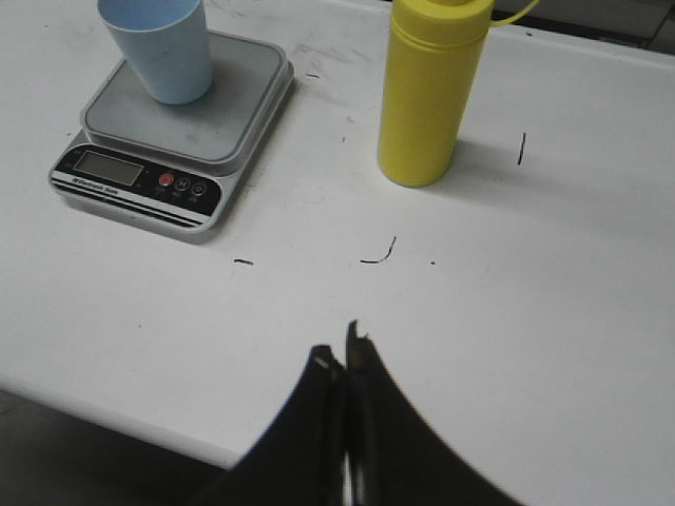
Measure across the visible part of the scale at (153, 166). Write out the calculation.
True size ≈ 15.0 cm
Opposite edges: (101, 86), (250, 166)
Size in the image = √((250 - 101)² + (166 - 86)²) = 169 px
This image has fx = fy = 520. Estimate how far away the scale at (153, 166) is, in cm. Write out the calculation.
Depth = focal length × true size / size in the image = 520 × 15.0 / 169 = 46.2 cm
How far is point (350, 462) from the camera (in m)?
0.099
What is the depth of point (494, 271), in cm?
40.4
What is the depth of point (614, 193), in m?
0.441
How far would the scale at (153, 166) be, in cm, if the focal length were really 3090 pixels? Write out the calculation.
Depth = focal length × true size / size in the image = 3090 × 15.0 / 169 = 274.3 cm
